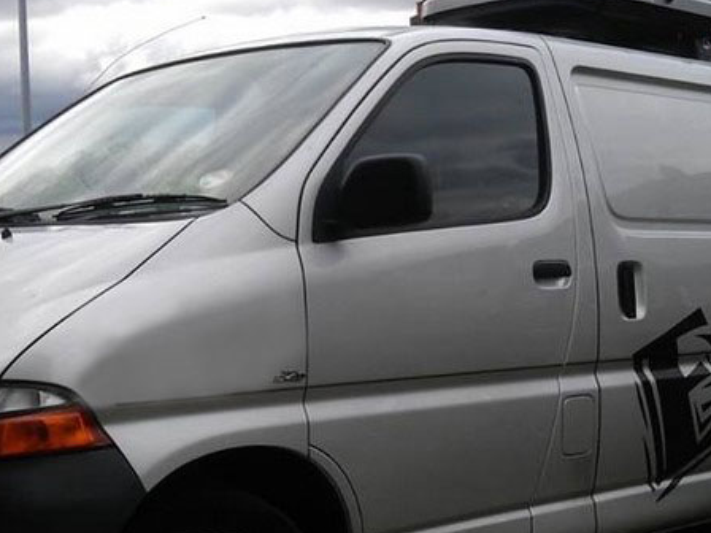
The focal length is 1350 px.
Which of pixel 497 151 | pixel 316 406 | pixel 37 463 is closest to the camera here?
pixel 37 463

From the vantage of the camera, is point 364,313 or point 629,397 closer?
point 364,313

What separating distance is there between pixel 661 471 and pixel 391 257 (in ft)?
5.07

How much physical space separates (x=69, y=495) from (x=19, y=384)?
0.29 m

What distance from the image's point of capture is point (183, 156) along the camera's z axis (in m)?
4.22

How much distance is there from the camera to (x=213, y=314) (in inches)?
142

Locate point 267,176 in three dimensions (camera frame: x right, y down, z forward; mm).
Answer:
(-254, -258, 3926)

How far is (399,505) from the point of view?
158 inches

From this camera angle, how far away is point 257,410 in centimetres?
370

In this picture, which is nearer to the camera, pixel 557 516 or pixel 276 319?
pixel 276 319

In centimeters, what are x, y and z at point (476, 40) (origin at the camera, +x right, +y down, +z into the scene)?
(41, -77, 464)

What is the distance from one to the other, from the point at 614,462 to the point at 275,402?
5.01 ft

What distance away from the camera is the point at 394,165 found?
155 inches

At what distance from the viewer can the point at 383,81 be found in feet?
14.0

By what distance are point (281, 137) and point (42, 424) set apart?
4.10ft

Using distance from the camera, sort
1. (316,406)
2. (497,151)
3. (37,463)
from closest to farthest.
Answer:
(37,463) → (316,406) → (497,151)

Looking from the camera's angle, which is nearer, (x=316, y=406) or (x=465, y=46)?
(x=316, y=406)

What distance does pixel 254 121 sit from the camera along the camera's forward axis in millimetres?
4240

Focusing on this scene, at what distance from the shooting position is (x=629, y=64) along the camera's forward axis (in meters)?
5.19

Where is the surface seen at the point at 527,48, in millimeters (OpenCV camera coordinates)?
(611, -773, 4807)

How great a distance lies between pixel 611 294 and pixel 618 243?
19cm

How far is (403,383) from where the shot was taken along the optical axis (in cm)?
408

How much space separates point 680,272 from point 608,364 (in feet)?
1.80
